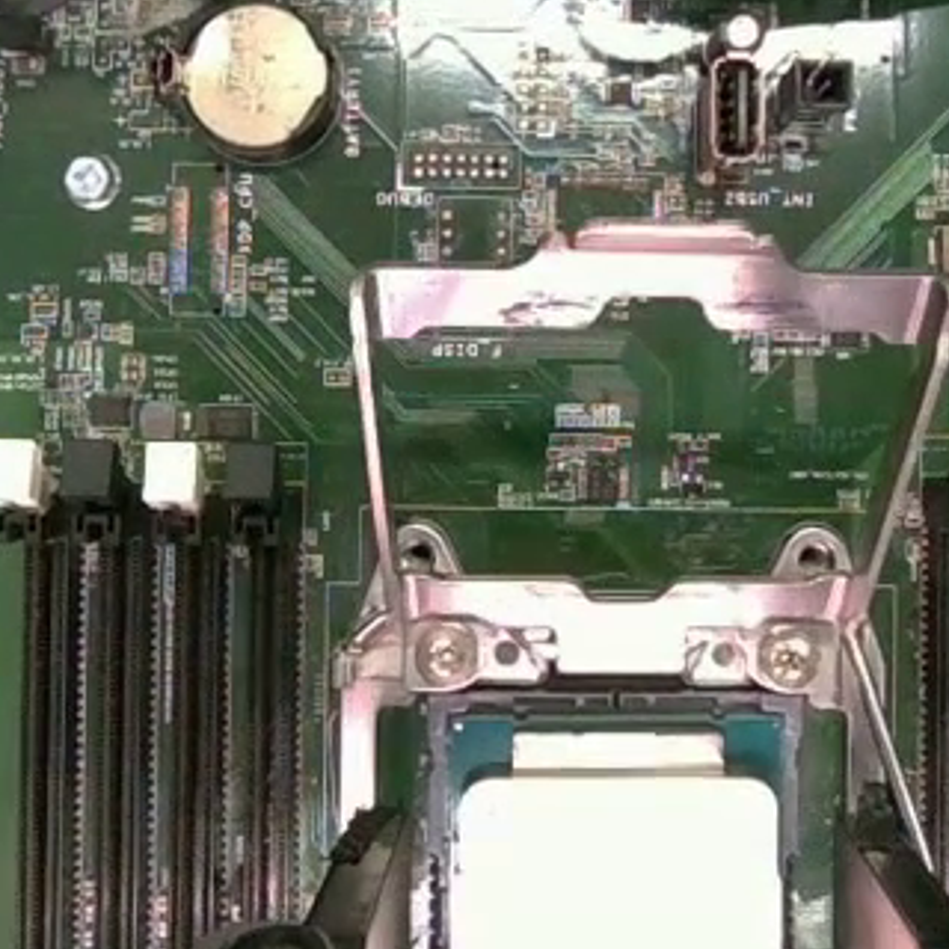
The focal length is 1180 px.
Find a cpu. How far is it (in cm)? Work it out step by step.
Position in the image: (618, 882)
Opposite edges: (446, 892), (784, 892)
Span in pixels = 784 − 446 = 338 px
Actual span ≈ 4.6 cm
Distance = focal length × actual span ÷ span in pixels = 1180 × 4.6 ÷ 338 = 16.1 cm
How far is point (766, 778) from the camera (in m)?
0.16
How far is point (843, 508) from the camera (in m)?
0.17
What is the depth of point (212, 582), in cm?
16.1
